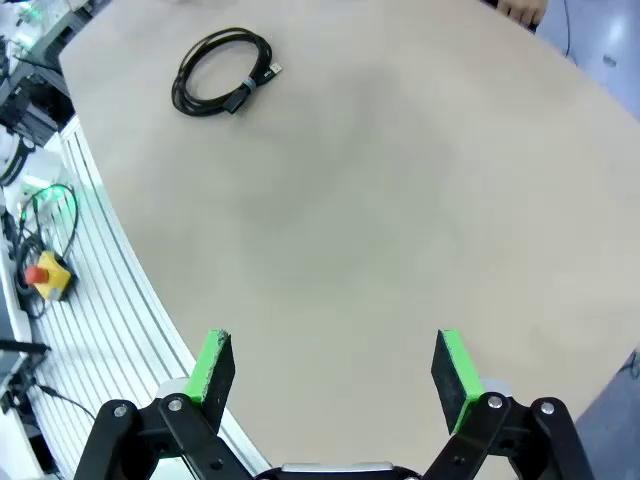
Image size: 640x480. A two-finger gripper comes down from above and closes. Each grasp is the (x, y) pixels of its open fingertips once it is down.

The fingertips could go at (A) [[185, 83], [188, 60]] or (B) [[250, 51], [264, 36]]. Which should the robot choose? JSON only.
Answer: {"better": "B", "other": "too_narrow"}

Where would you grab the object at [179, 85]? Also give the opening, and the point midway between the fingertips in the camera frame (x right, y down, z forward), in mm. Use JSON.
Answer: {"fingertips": [[169, 109], [196, 88]], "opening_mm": 51, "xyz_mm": [-202, -215, 468]}

